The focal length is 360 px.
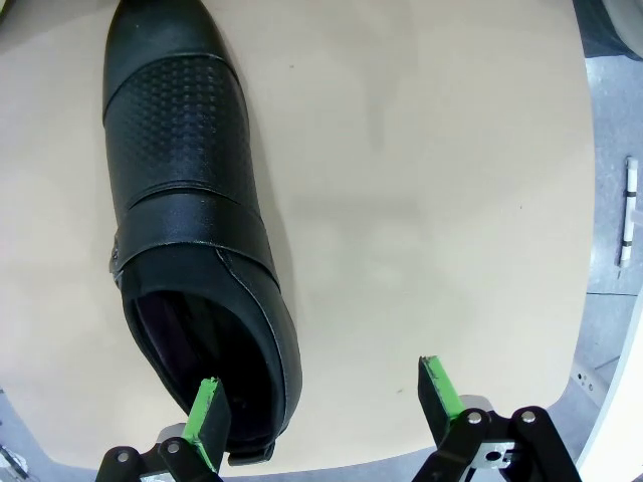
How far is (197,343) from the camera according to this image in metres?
0.16

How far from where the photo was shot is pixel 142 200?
0.456ft

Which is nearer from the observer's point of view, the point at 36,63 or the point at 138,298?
the point at 138,298

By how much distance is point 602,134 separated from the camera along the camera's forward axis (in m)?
1.07

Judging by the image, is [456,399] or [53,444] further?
[53,444]

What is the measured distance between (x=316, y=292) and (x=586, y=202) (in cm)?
22.0

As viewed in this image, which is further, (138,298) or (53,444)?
(53,444)

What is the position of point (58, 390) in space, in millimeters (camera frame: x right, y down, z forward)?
(-251, 135, 267)

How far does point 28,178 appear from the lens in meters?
0.21

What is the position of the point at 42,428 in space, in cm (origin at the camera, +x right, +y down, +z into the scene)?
(-31.1, 20.0, 28.5)

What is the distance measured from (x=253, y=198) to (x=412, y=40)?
13.7 cm

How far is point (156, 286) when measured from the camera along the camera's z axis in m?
0.12

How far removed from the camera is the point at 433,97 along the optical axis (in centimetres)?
20.6

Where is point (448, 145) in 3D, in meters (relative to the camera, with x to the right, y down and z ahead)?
(0.080, -0.066, 0.216)

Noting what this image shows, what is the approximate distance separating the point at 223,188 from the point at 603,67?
1564mm

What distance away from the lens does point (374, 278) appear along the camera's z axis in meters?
0.24

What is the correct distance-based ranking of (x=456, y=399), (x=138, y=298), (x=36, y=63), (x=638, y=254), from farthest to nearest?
(x=638, y=254) → (x=36, y=63) → (x=138, y=298) → (x=456, y=399)

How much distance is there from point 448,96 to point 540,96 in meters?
0.07

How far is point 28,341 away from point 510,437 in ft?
1.19

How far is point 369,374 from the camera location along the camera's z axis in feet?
0.87

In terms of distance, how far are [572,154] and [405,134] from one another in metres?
0.13

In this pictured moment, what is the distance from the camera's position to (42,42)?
17.5cm

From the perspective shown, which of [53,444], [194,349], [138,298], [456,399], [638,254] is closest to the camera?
[456,399]
